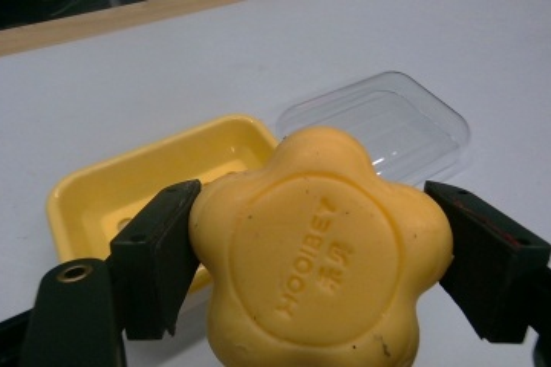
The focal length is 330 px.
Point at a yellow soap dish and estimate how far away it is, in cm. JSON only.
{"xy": [144, 176], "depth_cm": 20.0}
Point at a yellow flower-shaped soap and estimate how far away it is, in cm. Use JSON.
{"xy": [320, 256], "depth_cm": 6.6}
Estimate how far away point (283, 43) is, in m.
0.33
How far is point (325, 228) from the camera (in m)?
0.07
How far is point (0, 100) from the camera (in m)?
0.26
